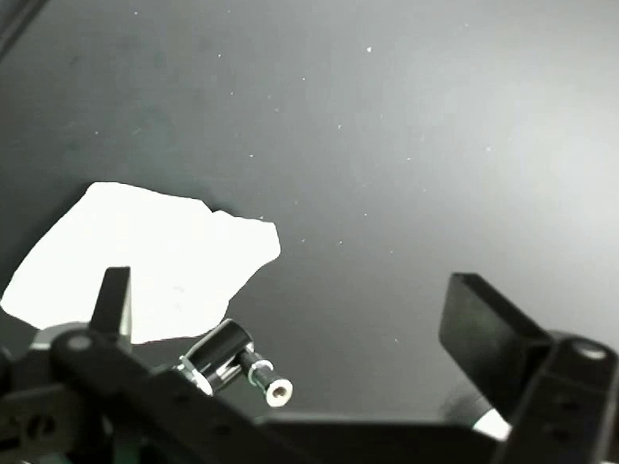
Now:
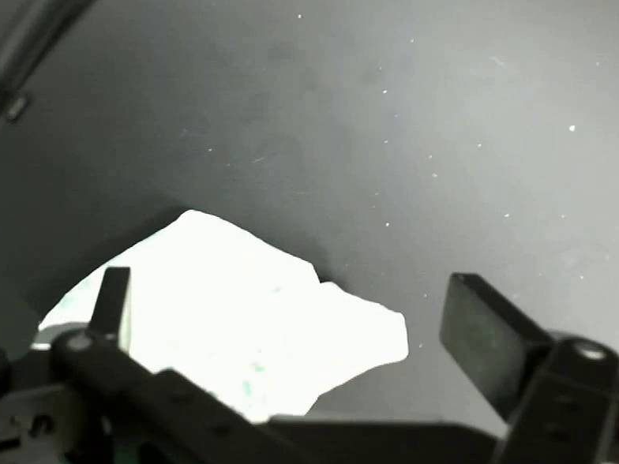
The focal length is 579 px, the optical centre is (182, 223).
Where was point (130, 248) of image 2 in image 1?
[56, 223]
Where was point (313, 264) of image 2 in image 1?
[203, 200]
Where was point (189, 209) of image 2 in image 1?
[93, 182]
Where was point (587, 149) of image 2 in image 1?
[384, 62]
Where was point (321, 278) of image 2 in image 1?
[212, 209]
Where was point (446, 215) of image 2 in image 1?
[293, 137]
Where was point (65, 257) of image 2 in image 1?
[5, 244]
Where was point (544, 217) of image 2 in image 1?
[367, 120]
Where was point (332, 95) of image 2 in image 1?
[179, 68]
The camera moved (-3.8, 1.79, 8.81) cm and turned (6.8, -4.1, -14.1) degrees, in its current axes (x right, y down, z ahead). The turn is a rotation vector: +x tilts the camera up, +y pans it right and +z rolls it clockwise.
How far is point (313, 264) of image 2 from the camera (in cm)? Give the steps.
In image 1: (203, 200)
Lens distortion: small
Without the rotation = (203, 200) rotated by (-6.8, 4.1, 14.1) degrees = (241, 279)
Shift in x = 241 − 313 = -72 px
Pixels from centre = 241 − 182 = 59 px
Depth = (focal length × move right − pixels from centre × move ahead) / shift = (579 × (-3.8) − 59 × 8.81) / (-72) = (-2200.2 − 519.79) / (-72) = -2719.99 / (-72) = 37.8 cm
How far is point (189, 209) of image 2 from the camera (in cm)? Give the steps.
In image 1: (93, 182)
Lens distortion: small
Without the rotation = (93, 182) rotated by (-6.8, 4.1, 14.1) degrees = (139, 235)
Shift in x = 139 − 189 = -50 px
Pixels from centre = 139 − 182 = -43 px
Depth = (focal length × move right − pixels from centre × move ahead) / shift = (579 × (-3.8) − (-43) × 8.81) / (-50) = (-2200.2 − (-378.83)) / (-50) = -1821.37 / (-50) = 36.4 cm
